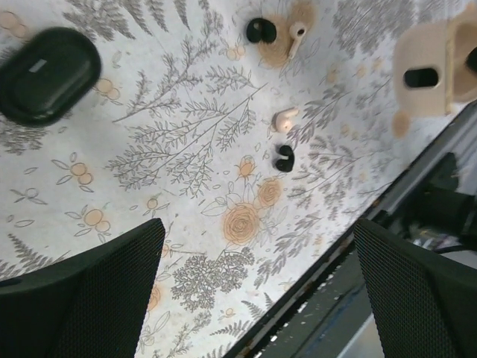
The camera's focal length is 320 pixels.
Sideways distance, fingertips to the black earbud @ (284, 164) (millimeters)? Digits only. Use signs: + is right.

20

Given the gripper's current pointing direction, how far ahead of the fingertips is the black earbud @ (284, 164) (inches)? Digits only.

5.2

